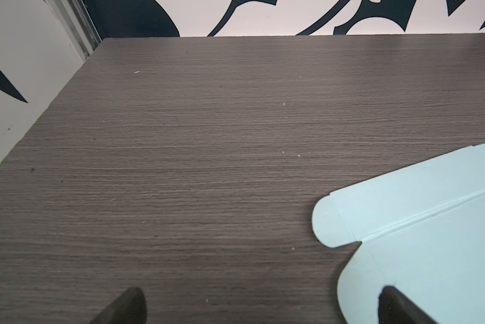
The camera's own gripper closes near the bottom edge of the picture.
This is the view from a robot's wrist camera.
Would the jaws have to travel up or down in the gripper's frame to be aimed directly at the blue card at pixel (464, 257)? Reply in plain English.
Go down.
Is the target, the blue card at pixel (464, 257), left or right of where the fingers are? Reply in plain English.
Looks like right.
